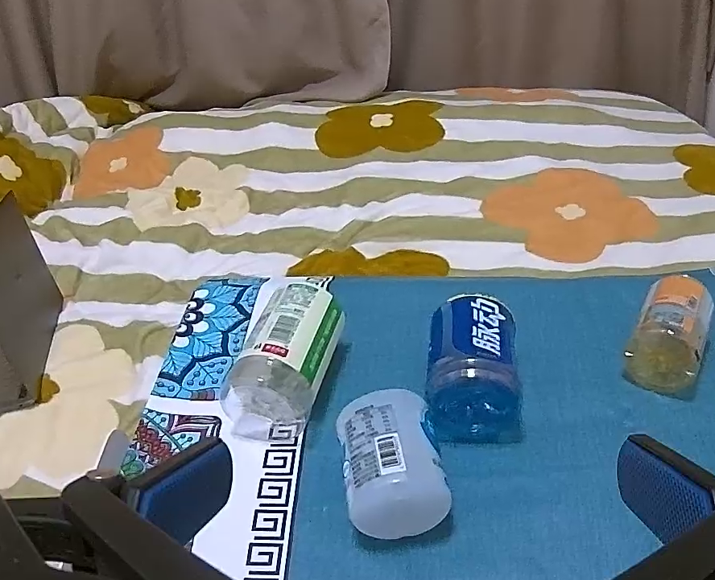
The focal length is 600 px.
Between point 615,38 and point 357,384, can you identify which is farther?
point 615,38

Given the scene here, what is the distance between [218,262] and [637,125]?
90.0cm

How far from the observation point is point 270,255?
0.922m

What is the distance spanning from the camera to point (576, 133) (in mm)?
1123

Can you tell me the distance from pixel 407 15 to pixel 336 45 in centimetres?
19.8

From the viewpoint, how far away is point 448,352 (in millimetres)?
381

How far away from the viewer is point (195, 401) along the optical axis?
441 millimetres

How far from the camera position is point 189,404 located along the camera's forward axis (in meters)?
0.439

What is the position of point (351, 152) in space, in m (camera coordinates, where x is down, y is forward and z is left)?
(-0.262, 1.127, 0.014)

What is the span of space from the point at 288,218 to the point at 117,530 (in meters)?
0.940

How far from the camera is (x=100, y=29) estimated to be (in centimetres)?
135.5

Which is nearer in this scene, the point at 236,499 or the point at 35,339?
the point at 236,499

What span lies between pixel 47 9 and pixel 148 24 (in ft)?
0.960

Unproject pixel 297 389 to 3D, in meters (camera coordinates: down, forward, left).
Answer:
(0.066, 0.393, 0.040)

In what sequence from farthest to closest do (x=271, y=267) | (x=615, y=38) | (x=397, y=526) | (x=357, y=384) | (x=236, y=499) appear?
1. (x=615, y=38)
2. (x=271, y=267)
3. (x=357, y=384)
4. (x=236, y=499)
5. (x=397, y=526)

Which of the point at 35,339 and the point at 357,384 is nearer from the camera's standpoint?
the point at 357,384

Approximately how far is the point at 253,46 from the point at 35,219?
66.6 cm

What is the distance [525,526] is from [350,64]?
4.007 ft

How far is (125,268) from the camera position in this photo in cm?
92.5

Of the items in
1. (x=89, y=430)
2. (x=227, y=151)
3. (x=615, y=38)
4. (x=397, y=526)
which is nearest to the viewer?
(x=397, y=526)

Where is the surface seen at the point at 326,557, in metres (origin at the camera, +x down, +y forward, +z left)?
(0.158, 0.332, 0.021)

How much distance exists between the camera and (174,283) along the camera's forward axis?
88.4 cm

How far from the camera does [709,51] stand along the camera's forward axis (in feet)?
4.057
